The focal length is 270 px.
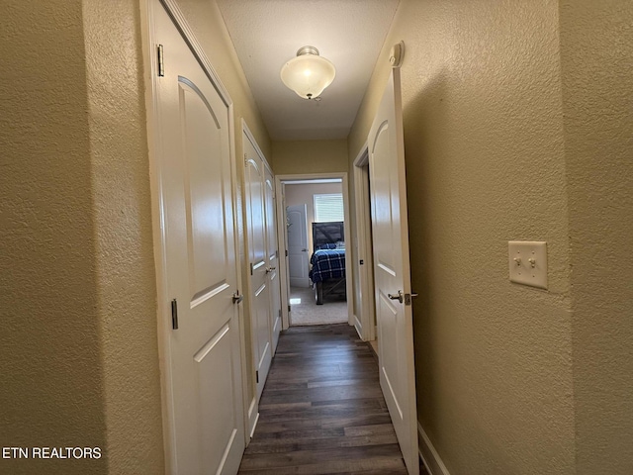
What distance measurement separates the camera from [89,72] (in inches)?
22.7

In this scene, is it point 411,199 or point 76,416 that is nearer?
point 76,416

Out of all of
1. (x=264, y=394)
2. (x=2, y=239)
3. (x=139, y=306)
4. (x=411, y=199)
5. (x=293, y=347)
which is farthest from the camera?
(x=293, y=347)

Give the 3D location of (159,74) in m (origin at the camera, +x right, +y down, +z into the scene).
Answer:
(-0.47, -0.49, 0.81)

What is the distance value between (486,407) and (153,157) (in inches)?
52.3

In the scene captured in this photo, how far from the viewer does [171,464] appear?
783mm

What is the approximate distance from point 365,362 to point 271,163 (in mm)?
2436

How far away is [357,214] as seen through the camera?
2.97m

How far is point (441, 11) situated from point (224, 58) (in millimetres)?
1135

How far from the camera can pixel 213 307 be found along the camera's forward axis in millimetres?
1141

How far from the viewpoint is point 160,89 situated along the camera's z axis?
31.8 inches

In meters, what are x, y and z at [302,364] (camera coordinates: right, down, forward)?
(-0.13, 1.18, 2.48)

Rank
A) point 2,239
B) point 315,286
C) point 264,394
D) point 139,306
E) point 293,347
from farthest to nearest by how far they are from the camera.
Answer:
point 315,286
point 293,347
point 264,394
point 139,306
point 2,239

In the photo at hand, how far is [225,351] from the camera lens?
4.21 ft

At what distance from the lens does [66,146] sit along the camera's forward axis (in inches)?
22.2

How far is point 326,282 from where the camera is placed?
4633 millimetres

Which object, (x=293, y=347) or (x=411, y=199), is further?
(x=293, y=347)

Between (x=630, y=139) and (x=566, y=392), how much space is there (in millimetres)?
584

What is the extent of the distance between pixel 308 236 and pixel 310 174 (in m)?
3.02

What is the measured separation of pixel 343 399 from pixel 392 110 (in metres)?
1.91

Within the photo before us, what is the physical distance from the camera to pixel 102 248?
59 cm

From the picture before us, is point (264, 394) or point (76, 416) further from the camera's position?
point (264, 394)

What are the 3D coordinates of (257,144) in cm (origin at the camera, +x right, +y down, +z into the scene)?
(-51, -81, 233)
